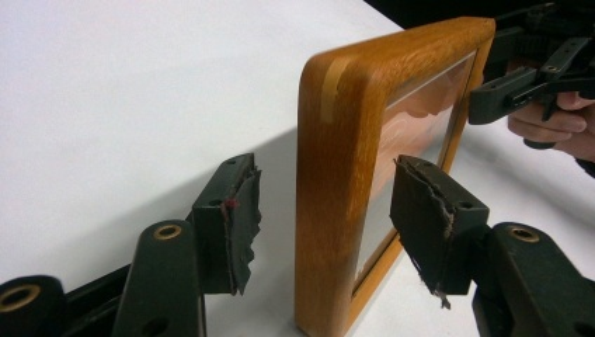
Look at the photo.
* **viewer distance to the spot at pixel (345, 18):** 43.4 cm
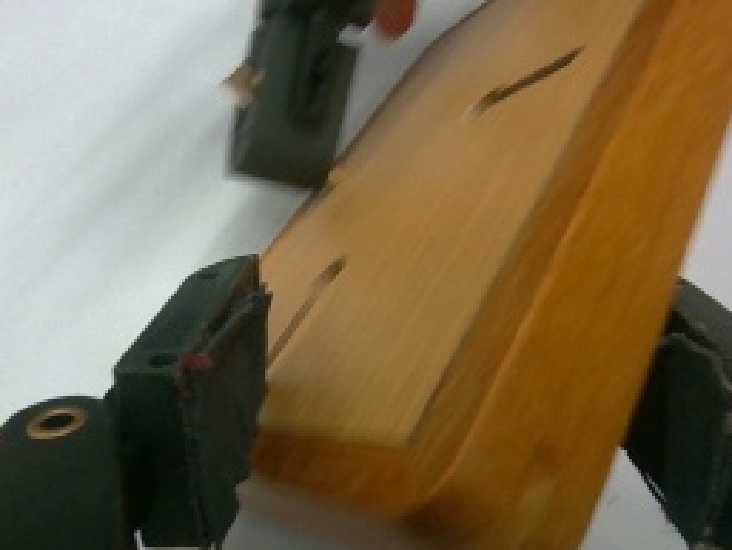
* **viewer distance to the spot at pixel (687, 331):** 7.8 cm
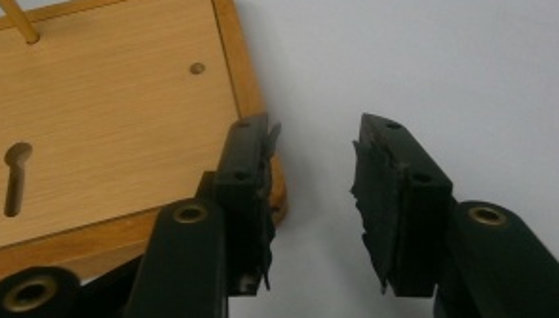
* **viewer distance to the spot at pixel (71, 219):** 12.5 cm
